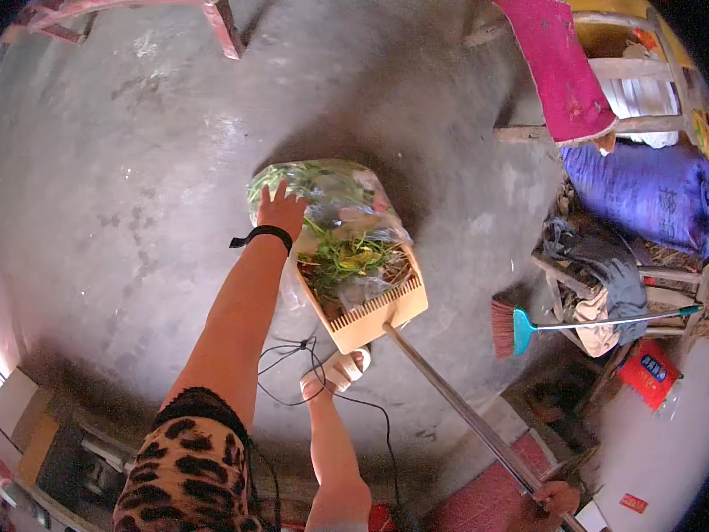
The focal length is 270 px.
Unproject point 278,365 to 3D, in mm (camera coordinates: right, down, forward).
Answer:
(-256, 336, 855)

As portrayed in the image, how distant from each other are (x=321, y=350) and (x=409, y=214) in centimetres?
47.6

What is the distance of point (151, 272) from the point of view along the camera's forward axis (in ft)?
2.190

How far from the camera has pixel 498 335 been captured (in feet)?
3.078

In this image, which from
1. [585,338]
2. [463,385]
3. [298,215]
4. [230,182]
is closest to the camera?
[298,215]

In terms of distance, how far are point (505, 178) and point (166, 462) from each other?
3.163 feet

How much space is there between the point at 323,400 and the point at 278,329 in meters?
0.246

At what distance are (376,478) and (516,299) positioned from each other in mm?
1113

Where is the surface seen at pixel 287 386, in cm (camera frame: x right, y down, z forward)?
(-22.6, 41.1, 85.1)

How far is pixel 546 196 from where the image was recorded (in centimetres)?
79.7

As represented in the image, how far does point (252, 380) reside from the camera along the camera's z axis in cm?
24.2

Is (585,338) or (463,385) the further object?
(463,385)

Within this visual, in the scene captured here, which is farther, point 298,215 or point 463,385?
point 463,385

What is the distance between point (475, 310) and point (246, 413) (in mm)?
877

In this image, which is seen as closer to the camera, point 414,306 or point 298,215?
point 298,215

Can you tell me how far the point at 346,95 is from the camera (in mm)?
608

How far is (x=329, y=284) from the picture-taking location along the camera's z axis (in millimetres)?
601

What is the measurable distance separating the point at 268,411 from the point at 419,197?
95.7 cm

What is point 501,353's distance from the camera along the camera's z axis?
0.961 metres

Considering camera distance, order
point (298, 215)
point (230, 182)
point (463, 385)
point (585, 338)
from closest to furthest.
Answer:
1. point (298, 215)
2. point (230, 182)
3. point (585, 338)
4. point (463, 385)

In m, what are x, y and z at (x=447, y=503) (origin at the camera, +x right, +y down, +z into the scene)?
(0.597, 1.422, 1.109)

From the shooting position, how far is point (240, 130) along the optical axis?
57.4 cm

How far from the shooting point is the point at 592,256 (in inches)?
25.95
